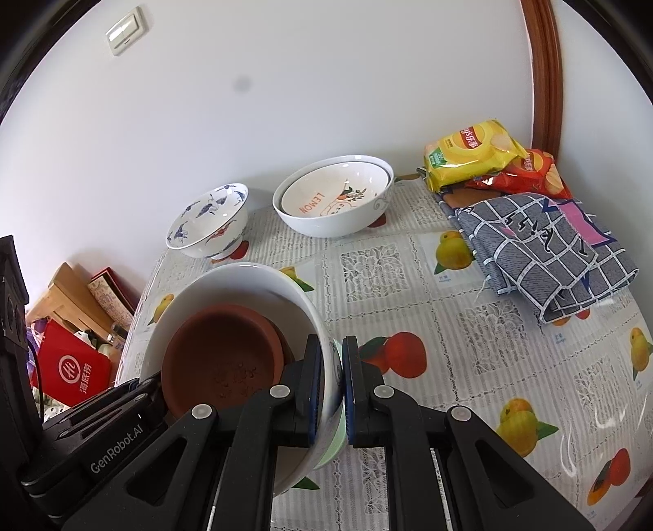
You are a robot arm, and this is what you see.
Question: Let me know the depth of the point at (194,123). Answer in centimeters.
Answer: 36.7 centimeters

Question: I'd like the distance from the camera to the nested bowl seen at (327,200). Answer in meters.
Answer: 0.439 meters

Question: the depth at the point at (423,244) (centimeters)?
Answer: 32.9 centimeters

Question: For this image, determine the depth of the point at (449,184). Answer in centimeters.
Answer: 39.2 centimeters

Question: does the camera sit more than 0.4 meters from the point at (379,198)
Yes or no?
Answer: no

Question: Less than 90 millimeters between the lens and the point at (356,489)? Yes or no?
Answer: no

